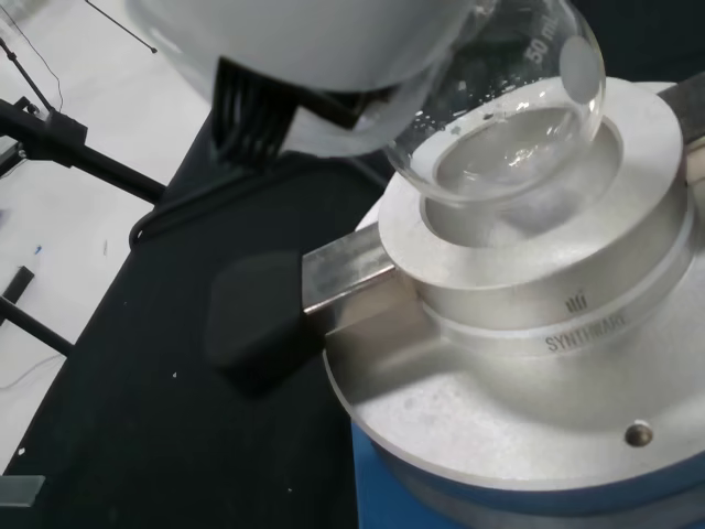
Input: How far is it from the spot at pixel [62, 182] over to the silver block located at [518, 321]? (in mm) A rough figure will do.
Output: Somewhere around 2735 mm.
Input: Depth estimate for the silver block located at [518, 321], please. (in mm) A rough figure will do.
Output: Somewhere near 163 mm.
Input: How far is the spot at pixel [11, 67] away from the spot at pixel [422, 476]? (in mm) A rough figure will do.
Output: Roughly 3960 mm.
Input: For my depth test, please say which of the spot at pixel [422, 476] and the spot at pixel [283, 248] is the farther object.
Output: the spot at pixel [283, 248]
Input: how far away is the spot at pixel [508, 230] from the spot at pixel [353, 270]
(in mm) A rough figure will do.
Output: approx 45 mm
